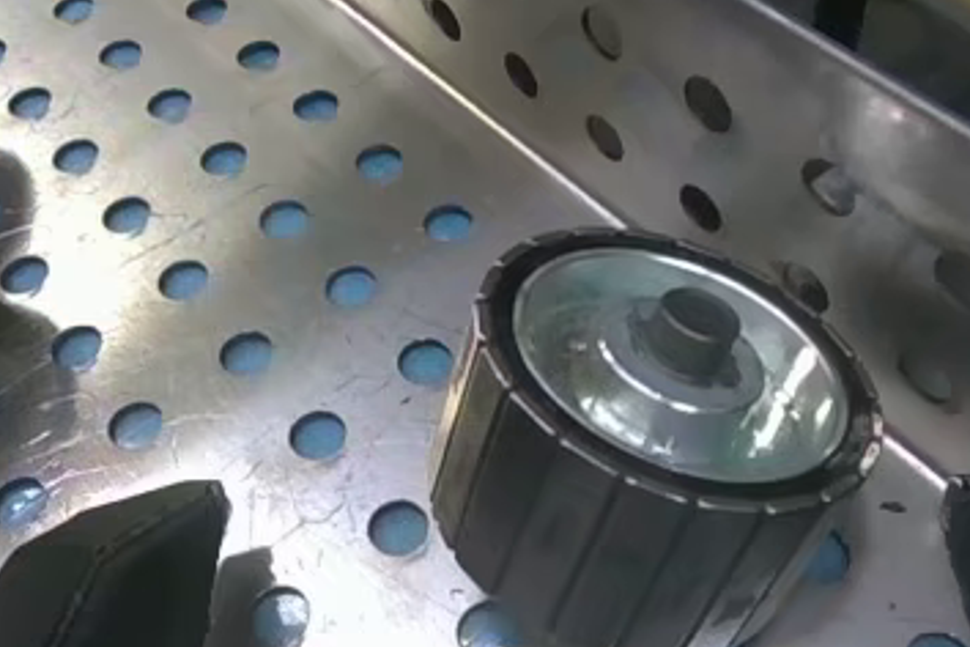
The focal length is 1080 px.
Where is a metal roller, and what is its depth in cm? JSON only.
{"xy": [661, 429], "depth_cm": 9.5}
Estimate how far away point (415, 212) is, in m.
0.144
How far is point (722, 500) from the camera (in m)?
0.089
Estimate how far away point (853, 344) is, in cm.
11.8
